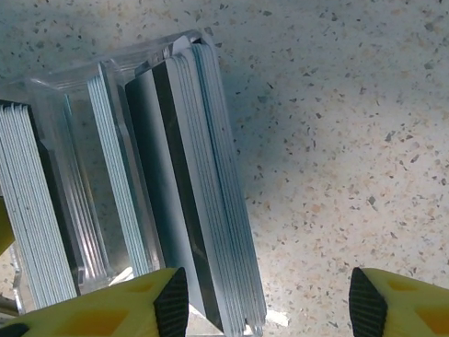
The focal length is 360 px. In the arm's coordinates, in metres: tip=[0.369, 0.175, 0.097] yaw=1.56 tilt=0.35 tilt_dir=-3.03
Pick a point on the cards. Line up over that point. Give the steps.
Cards: at (199, 204)
Where the gripper would land: (275, 202)
Error right in the picture ≈ -0.021 m
Error up in the picture ≈ 0.018 m
Picture right, in the arm's axes = (cos(yaw), sin(yaw)) = (cos(1.56), sin(1.56)) = (0.011, 1.000)
Picture up, in the arm's axes = (-sin(yaw), cos(yaw)) = (-1.000, 0.011)
Move = error right × picture right + error up × picture up = -0.021 × (0.011, 1.000) + 0.018 × (-1.000, 0.011) = (-0.018, -0.021) m
Goal = tip + move = (0.369, 0.175) + (-0.018, -0.021) = (0.351, 0.154) m
Length of the move = √((-0.018)² + (-0.021)²) = 0.028 m
Lined up already (within 0.02 m)? 0.028 ≥ 0.02, so no
